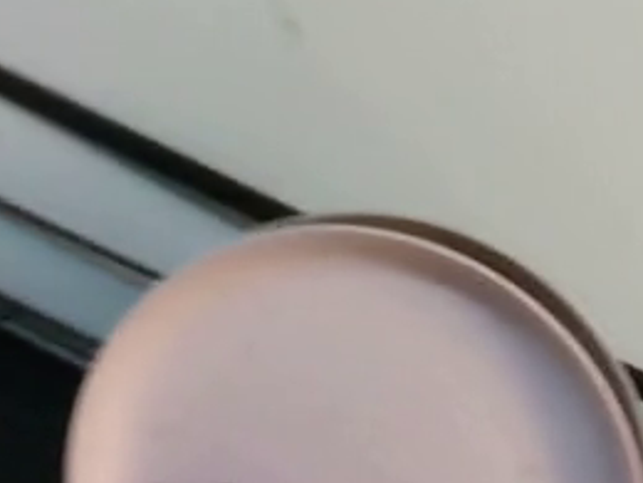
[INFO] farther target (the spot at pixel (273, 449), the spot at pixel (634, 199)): The spot at pixel (634, 199).
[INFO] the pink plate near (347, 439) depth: 46.8 centimeters.
